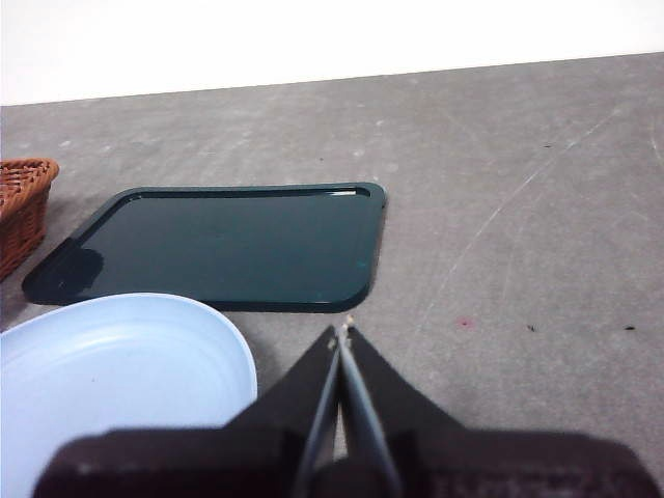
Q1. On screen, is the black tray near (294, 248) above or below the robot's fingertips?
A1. The black tray near (294, 248) appears above the robot's fingertips in the photo.

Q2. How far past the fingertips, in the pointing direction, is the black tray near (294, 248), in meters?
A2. The black tray near (294, 248) is 0.217 m ahead.

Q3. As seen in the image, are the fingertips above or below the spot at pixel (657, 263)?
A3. In the image, the fingertips are below the spot at pixel (657, 263).

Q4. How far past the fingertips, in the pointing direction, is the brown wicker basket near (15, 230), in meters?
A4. The brown wicker basket near (15, 230) is 0.234 m ahead.

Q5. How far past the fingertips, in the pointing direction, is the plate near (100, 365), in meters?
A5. The plate near (100, 365) is 0.129 m ahead.

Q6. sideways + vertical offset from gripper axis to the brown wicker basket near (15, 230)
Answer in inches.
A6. The sideways and vertical offset from the gripper's axis to the brown wicker basket near (15, 230) is 10.0 in to the left and 1.9 in down.

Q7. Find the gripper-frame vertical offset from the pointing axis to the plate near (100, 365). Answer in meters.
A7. The TCP, moving up or down in the tool frame to center on the plate near (100, 365), needs to go 0.101 m down.

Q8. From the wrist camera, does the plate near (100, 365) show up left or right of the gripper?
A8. Left, judging by the image.

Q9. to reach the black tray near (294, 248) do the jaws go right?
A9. no

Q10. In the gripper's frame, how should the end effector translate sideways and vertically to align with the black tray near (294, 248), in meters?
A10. Aligning the claw with the black tray near (294, 248) in the gripper frame takes 0.035 m to the left and 0.057 m down.

